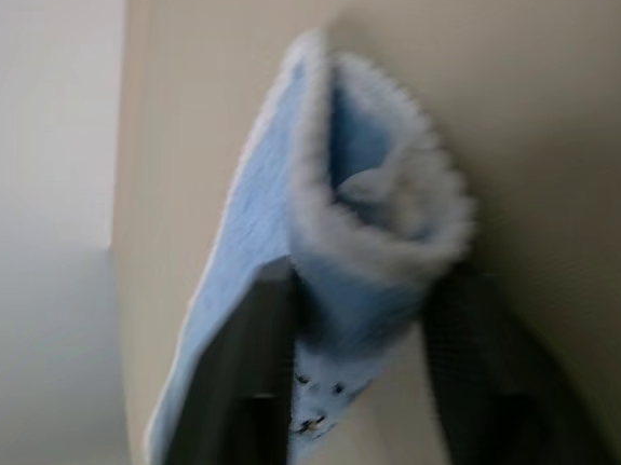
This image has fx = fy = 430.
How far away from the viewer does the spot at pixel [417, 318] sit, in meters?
~0.077 meters.
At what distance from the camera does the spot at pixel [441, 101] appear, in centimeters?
~8.6 centimeters.
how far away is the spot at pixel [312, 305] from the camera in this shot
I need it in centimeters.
~7.9 centimeters.
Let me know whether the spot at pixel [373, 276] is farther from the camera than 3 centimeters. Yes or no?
Yes.
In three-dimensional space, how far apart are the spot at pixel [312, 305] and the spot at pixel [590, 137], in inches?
~2.1 inches.
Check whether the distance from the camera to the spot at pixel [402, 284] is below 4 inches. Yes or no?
Yes.
